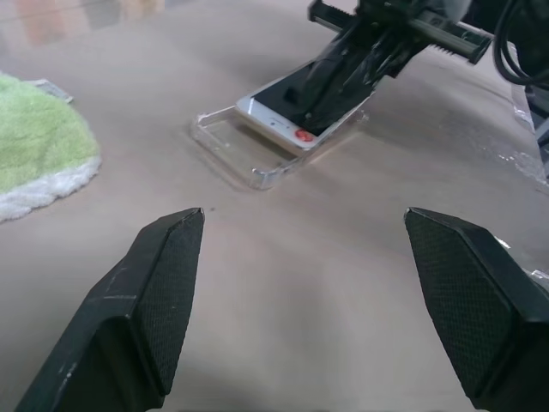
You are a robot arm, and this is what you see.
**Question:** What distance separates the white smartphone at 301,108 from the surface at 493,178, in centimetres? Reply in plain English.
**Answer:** They're about 14.4 cm apart.

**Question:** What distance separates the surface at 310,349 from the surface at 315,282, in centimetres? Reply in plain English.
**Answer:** They're about 2.9 cm apart.

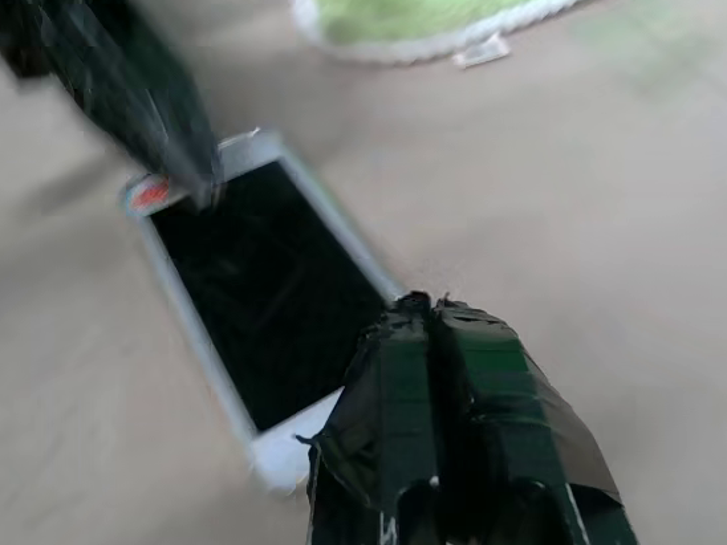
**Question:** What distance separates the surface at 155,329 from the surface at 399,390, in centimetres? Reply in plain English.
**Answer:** They're about 11.5 cm apart.

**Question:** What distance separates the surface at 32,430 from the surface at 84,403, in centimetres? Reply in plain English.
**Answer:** They're about 1.4 cm apart.

